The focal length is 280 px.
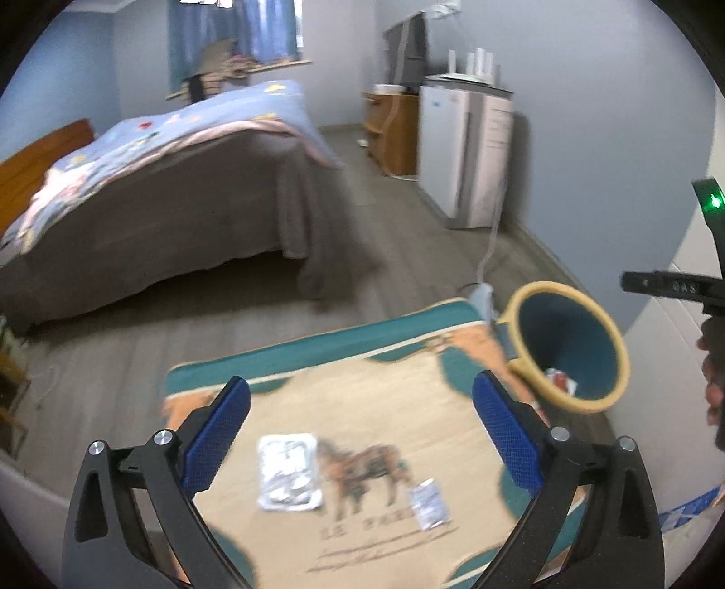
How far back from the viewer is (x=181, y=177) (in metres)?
0.562

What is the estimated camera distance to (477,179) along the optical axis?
930mm

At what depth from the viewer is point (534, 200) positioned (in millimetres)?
863

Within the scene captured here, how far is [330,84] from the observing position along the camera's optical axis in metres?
2.346

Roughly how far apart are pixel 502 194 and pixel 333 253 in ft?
2.536

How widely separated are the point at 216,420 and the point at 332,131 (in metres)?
3.212

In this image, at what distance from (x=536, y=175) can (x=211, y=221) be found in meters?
1.085

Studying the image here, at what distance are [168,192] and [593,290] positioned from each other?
1278mm

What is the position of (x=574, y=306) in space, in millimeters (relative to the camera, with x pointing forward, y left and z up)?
(428, -410, -13)

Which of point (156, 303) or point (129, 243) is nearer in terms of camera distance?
point (129, 243)

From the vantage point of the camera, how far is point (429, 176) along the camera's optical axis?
1.146 metres

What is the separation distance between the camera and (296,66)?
210.7 cm

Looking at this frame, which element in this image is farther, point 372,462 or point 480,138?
point 480,138

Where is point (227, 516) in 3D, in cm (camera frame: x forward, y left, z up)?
(22.6, 16.0, -25.7)

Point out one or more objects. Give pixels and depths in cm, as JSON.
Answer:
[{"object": "flat foil wrapper", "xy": [288, 472], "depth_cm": 26.9}, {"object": "rug", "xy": [452, 421], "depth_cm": 31.4}]

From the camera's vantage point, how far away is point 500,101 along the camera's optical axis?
0.711 meters

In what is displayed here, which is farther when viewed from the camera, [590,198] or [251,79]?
[251,79]

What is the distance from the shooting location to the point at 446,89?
76.8cm
